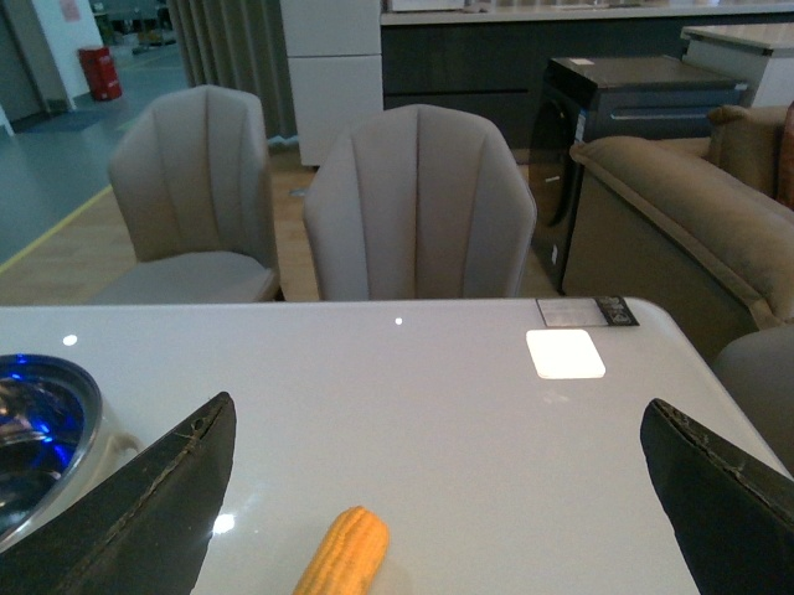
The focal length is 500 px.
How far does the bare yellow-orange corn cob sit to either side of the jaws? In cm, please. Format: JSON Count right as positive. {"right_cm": -4.9}
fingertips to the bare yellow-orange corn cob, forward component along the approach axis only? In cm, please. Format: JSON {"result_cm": 14.1}
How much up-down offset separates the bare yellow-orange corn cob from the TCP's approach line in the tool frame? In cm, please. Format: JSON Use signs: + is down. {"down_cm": 28.1}
